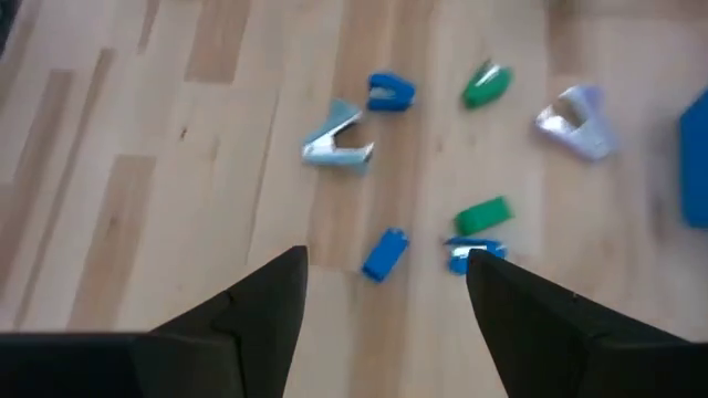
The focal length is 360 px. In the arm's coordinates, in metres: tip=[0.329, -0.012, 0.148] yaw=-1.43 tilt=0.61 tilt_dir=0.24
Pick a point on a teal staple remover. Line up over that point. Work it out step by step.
Teal staple remover: at (323, 154)
Spot straight below the gripper: (384, 279)
Error right in the picture ≈ -0.044 m
Error up in the picture ≈ 0.093 m
Picture right, in the arm's axes = (cos(yaw), sin(yaw)) = (cos(-1.43), sin(-1.43)) = (0.140, -0.990)
Picture up, in the arm's axes = (-sin(yaw), cos(yaw)) = (0.990, 0.140)
Move = error right × picture right + error up × picture up = -0.044 × (0.140, -0.990) + 0.093 × (0.990, 0.140) = (0.086, 0.057) m
Target = tip + move = (0.329, -0.012) + (0.086, 0.057) = (0.415, 0.045) m
Length of the move = √(0.086² + 0.057²) = 0.103 m
Lined up before moving (within 0.02 m)? 0.103 ≥ 0.02, so no
